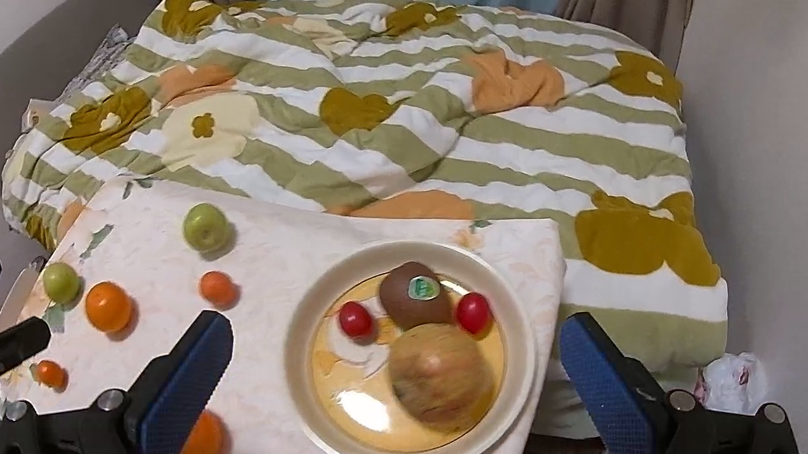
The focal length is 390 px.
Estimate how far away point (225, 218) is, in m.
0.394
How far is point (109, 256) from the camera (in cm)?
41.8
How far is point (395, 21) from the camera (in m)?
1.046
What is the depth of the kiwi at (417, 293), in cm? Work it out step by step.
Actual size ≈ 5.1 cm
Endpoints: (380, 300), (444, 289)
Size in pixels = sqrt((444 - 380)^2 + (300 - 289)^2) = 65 px
Distance = focal length * actual size / size in pixels = 390 * 5.1 / 65 = 30.6 cm
